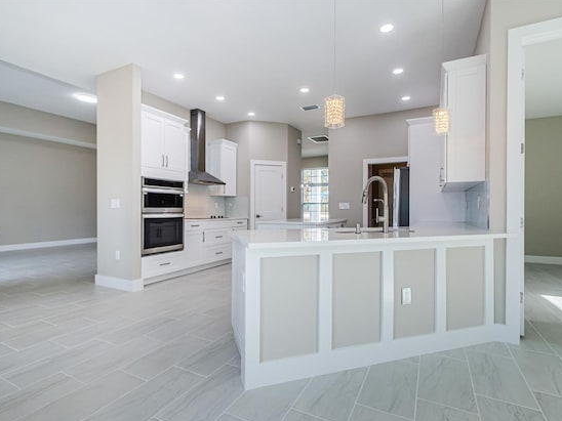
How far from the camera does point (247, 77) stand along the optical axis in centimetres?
433

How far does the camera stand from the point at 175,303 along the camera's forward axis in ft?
11.0

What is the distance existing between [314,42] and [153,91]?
2.83 metres

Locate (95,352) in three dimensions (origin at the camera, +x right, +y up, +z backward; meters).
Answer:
(-1.34, -1.03, -2.20)

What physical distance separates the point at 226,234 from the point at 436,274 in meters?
4.20

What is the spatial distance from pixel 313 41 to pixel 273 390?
338 cm

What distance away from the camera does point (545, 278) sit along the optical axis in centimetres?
434

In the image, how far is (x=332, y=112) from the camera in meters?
2.60

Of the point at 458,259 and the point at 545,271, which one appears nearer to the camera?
the point at 458,259

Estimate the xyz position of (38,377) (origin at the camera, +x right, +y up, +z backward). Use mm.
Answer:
(-1492, -1029, -1875)

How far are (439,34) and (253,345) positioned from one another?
3.57m

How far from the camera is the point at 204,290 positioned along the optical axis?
3.88m

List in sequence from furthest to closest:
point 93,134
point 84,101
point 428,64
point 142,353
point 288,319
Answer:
point 93,134 → point 84,101 → point 428,64 → point 142,353 → point 288,319

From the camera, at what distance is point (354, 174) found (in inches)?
245

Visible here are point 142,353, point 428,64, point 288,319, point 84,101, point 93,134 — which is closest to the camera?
point 288,319

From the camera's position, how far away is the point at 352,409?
1527 mm

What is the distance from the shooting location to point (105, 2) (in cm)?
275

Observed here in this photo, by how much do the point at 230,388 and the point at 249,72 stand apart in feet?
12.6

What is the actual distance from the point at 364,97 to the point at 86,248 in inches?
299

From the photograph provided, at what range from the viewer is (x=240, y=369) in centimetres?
194

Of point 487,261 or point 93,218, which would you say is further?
point 93,218

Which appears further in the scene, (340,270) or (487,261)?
(487,261)

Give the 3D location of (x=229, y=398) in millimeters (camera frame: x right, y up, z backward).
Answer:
(-281, -1026, -1631)
